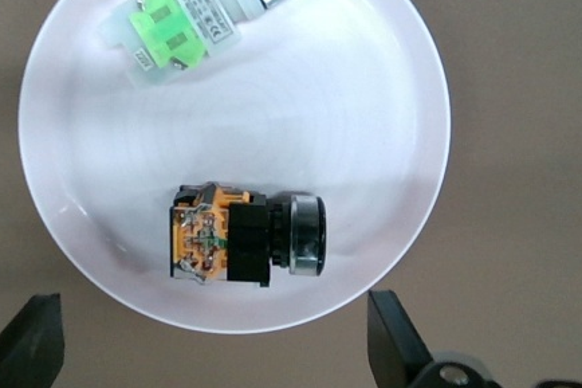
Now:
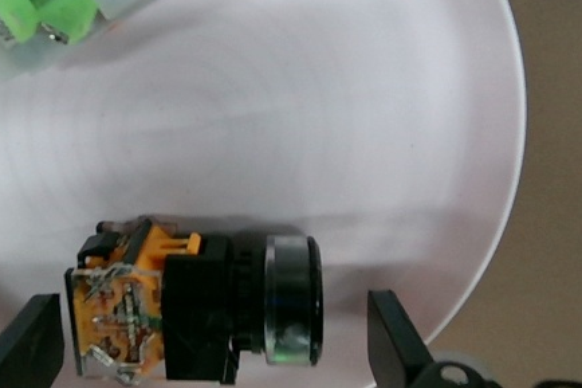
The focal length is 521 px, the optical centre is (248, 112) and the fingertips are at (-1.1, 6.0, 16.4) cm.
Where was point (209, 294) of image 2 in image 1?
[257, 225]
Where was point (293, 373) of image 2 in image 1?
[305, 281]
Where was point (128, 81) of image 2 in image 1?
[208, 94]
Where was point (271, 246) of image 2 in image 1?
[294, 201]
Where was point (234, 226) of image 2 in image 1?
[269, 189]
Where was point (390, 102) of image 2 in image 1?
[371, 113]
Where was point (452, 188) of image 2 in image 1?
[409, 170]
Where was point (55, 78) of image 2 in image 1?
[163, 90]
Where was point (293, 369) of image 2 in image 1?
[306, 278]
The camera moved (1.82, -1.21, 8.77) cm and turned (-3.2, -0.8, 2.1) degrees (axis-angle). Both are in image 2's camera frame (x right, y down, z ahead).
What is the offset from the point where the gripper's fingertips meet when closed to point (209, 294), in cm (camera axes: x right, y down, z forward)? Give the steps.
Match in image 1: (257, 225)
Lens distortion: small
Corrected for the turn = (257, 225) rotated by (3.2, 0.8, -2.1) degrees = (268, 194)
Disparity in y = 194 - 294 = -100 px
Pixels from centre = 194 - 112 = 82 px
Depth = (focal length * move down - pixels from centre * move ahead) / disparity = (521 * (-1.21) - 82 * 8.77) / (-100) = (-630.41 - 719.14) / (-100) = -1349.55 / (-100) = 13.5 cm
Right of the camera = (x - centre x) * depth / focal length = (209 - 248) * 13.5 / 521 = -1.0 cm
Down from the camera = (y - centre y) * depth / focal length = (294 - 112) * 13.5 / 521 = 4.7 cm
From the fingertips = (right, down, depth) - fingertips = (-1.0, 4.7, 13.5) - (-1.1, 6.0, 16.4) = (0.1, -1.3, -2.9) cm
Is that point where the fingertips would close? maybe
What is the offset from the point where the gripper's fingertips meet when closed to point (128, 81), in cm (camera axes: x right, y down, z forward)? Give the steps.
Match in image 1: (208, 94)
Lens distortion: small
Corrected for the turn = (208, 94) rotated by (3.2, 0.8, -2.1) degrees = (214, 66)
Disparity in x = 214 - 128 = 86 px
Pixels from centre = 214 - 248 = -34 px
Depth = (focal length * move right - pixels from centre * move ahead) / disparity = (521 * 1.82 - (-34) * 8.77) / 86 = (948.22 - (-298.18)) / 86 = 1246.4 / 86 = 14.5 cm
Right of the camera = (x - centre x) * depth / focal length = (128 - 248) * 14.5 / 521 = -3.3 cm
Down from the camera = (y - centre y) * depth / focal length = (81 - 112) * 14.5 / 521 = -0.9 cm
From the fingertips = (right, down, depth) - fingertips = (-3.3, -0.9, 14.5) - (-1.1, 6.0, 16.4) = (-2.2, -6.9, -1.9) cm
Is that point where the fingertips would close? no
